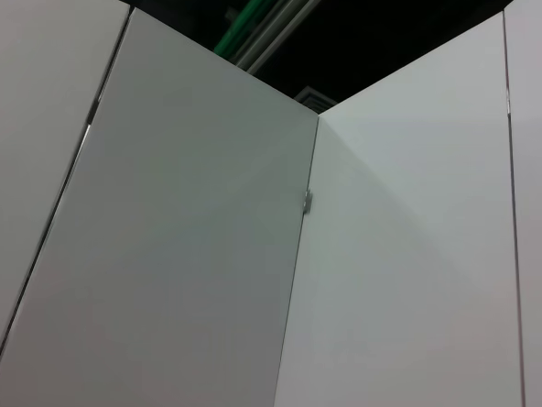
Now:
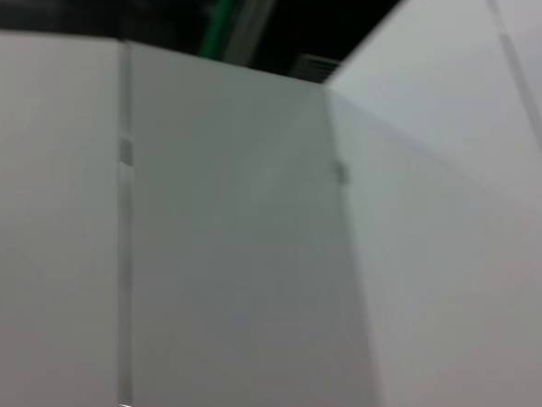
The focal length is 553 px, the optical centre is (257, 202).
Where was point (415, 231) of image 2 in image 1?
[364, 284]
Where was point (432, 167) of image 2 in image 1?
[400, 225]
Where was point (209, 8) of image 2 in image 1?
[233, 16]
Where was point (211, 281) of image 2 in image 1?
[141, 274]
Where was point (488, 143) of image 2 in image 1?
[462, 217]
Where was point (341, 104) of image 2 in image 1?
[328, 137]
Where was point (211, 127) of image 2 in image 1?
[191, 118]
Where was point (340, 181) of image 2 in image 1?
[305, 210]
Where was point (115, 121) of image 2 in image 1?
[94, 79]
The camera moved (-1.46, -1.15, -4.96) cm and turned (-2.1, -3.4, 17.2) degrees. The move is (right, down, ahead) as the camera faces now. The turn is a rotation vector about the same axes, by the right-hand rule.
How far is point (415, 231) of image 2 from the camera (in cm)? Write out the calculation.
Same point in image 1: (364, 284)
Lens distortion: small
Corrected for the turn = (364, 284) rotated by (2.1, 3.4, -17.2) degrees = (414, 224)
Parallax in y = 224 - 231 = -7 px, too small to triangulate
Depth by eye ~ 82.3 cm
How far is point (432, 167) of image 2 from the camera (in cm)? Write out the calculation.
Same point in image 1: (400, 225)
Lens distortion: small
Corrected for the turn = (400, 225) rotated by (2.1, 3.4, -17.2) degrees = (433, 156)
Parallax in y = 156 - 167 = -11 px
Pixels from centre = 156 - 202 = -46 px
Depth = (focal length * move down - pixels from centre * move ahead) / parallax = (553 * (-1.15) - (-46) * (-4.96)) / (-11) = (-635.95 - 228.16) / (-11) = -864.11 / (-11) = 78.6 cm
